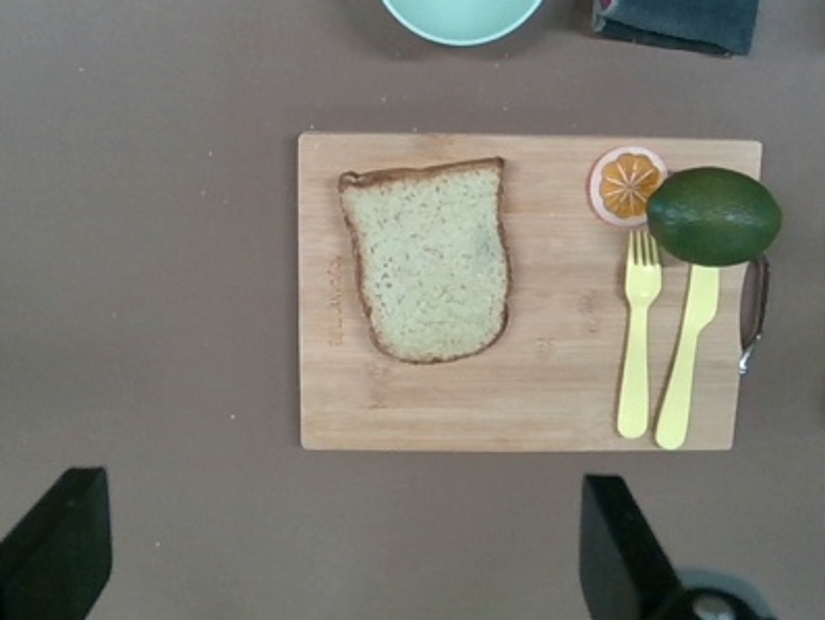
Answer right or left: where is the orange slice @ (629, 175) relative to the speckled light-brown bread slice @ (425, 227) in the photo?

right

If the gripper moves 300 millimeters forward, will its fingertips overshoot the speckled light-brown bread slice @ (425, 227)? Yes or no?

no

